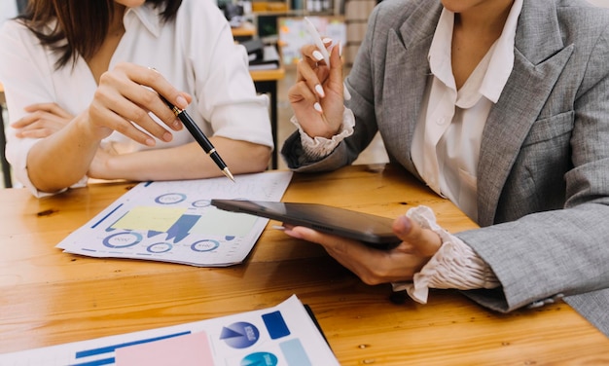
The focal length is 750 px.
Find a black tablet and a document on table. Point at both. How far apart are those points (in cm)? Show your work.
Black tablet: pixel (320, 219), depth ≈ 64.4 cm
Document on table: pixel (179, 222), depth ≈ 80.0 cm
Offset in the image plane ≈ 14.8 cm
Depth offset = 80.0 − 64.4 = 15.6 cm
Total distance = √(offset in the image plane² + depth offset²) = √(14.8² + 15.6²) = 21.5 cm
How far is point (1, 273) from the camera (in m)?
0.72
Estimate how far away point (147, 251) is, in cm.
74.0
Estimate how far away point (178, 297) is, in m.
0.68
